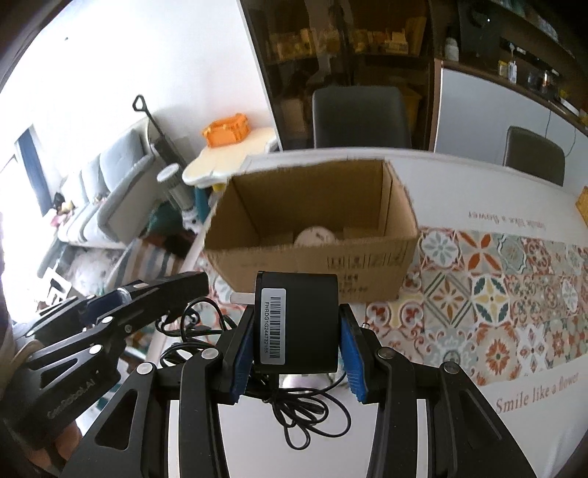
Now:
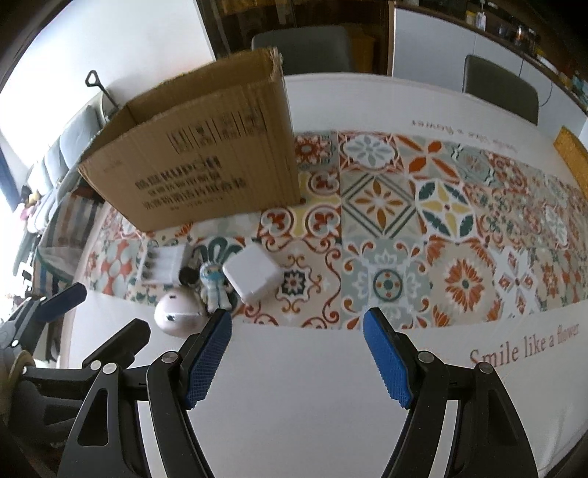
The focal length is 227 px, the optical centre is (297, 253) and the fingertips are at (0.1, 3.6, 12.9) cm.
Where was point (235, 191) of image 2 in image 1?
[356, 293]
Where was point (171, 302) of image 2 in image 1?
[302, 379]
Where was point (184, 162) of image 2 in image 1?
[328, 273]
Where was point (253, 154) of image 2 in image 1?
[384, 275]
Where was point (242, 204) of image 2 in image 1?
[355, 300]
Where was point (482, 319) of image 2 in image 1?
[506, 379]
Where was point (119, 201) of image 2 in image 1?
[248, 288]
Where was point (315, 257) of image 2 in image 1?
[407, 343]
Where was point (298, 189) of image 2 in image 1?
[397, 290]
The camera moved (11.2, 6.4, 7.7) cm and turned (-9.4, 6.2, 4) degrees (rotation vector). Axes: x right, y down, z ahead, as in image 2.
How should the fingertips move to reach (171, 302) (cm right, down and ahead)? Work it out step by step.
Match in image 1: (302, 379)
Lens distortion: too large to triangulate
Depth by eye ≈ 19.4 cm
Right of the camera ≈ -12.3 cm
Down from the camera ≈ 4.8 cm
Offset = (right, down, depth) - fingertips = (-12.3, 4.8, 19.4) - (0.1, 3.6, 12.9) = (-12.4, 1.2, 6.5) cm
Is that point where the fingertips would close? no
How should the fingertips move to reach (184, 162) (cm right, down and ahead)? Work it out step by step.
Match in image 1: (328, 273)
Lens distortion: too large to triangulate
Depth by eye ≈ 17.7 cm
Right of the camera ≈ -10.3 cm
Down from the camera ≈ -8.3 cm
Offset = (right, down, depth) - fingertips = (-10.3, -8.3, 17.7) - (0.1, 3.6, 12.9) = (-10.4, -11.9, 4.8) cm
Is that point where the fingertips would close? no
